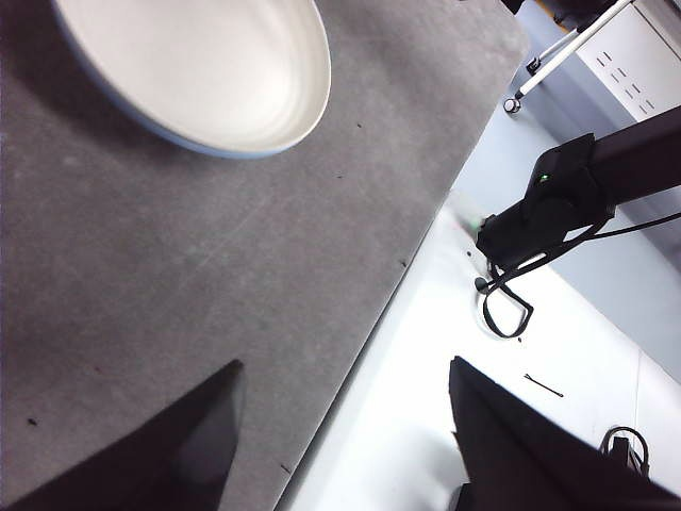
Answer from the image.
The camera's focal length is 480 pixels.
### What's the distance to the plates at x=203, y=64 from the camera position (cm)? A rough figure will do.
40

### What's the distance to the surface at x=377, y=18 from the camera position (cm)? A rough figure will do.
62

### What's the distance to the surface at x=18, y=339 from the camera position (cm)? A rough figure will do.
28

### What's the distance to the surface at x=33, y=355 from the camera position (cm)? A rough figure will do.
28

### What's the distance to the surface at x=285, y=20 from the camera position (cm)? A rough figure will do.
45

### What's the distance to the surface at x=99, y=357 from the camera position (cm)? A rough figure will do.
30

